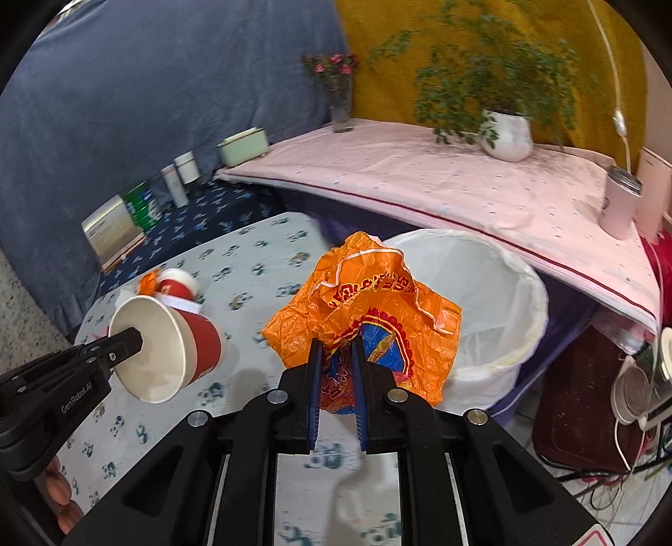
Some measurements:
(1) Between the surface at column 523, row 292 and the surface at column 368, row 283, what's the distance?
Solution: 28.3 cm.
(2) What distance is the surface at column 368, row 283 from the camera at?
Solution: 12.4 cm.
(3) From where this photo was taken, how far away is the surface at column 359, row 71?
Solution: 89.5 cm.
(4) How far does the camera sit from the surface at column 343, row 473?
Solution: 17.7 cm.
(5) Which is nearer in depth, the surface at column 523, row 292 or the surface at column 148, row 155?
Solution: The surface at column 523, row 292.
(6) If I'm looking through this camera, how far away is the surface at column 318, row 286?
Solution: 13.1 cm.
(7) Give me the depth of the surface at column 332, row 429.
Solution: 21.0 cm.
